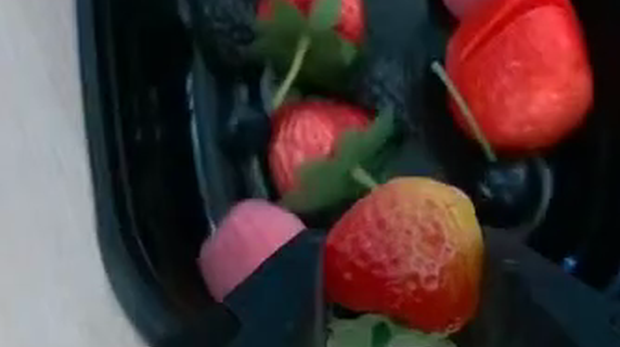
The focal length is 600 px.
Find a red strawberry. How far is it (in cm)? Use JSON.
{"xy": [405, 238], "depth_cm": 9.6}
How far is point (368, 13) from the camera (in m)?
0.202
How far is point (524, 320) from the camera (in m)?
0.078
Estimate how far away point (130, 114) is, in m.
0.158
